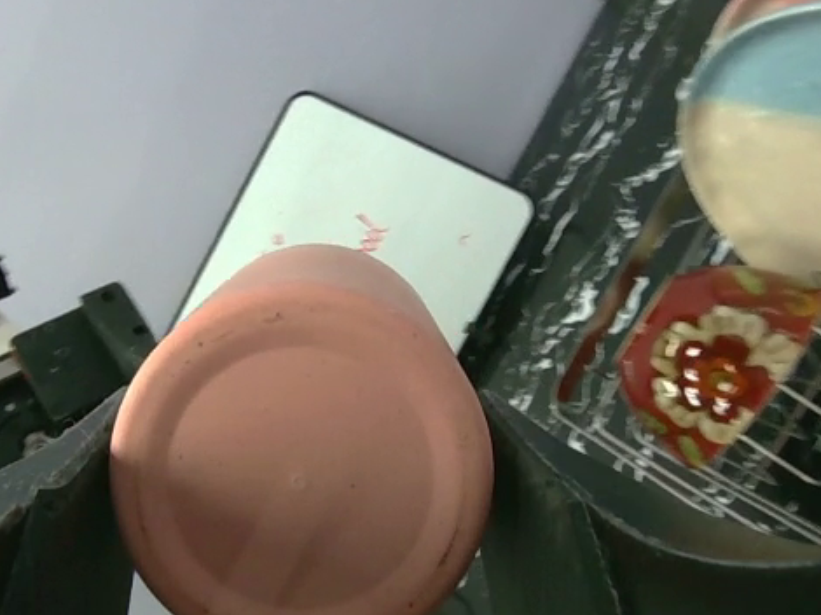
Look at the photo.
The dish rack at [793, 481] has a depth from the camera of 385 mm.
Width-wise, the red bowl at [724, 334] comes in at 99 mm.
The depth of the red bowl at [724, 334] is 325 mm.
